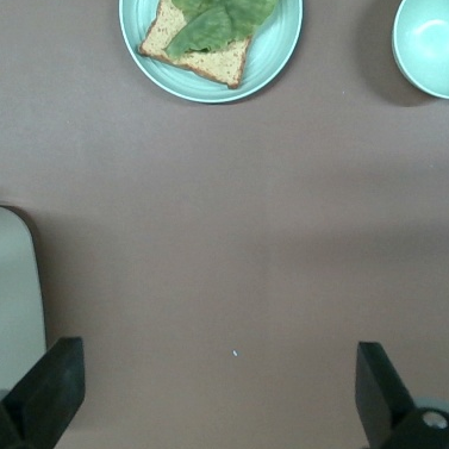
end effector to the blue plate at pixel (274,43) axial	37 cm.
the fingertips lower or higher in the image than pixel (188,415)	Higher.
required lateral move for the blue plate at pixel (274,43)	Right.
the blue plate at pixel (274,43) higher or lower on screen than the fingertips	Higher.
